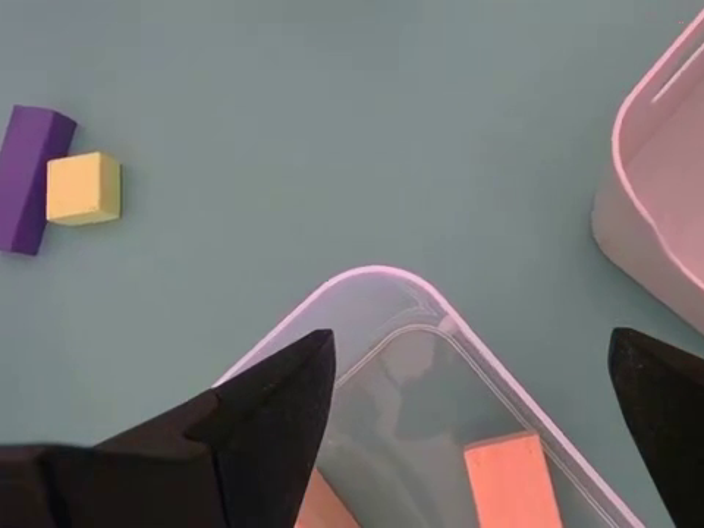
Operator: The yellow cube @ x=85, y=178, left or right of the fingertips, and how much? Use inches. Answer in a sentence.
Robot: The TCP must translate sideways to align with the yellow cube @ x=85, y=178, by 7.0 in left.
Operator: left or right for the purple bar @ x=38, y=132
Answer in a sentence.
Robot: To line up with the purple bar @ x=38, y=132, the gripper must shift left.
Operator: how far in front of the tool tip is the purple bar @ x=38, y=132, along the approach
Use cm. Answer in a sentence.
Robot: The purple bar @ x=38, y=132 lies ahead of the gripper tips, along the gripper axis, by 15.4 cm.
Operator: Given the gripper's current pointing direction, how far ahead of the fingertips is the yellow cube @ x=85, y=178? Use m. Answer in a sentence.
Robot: Ignoring sideways offset, the yellow cube @ x=85, y=178 is ahead of the fingertips along the tool axis by 0.138 m.
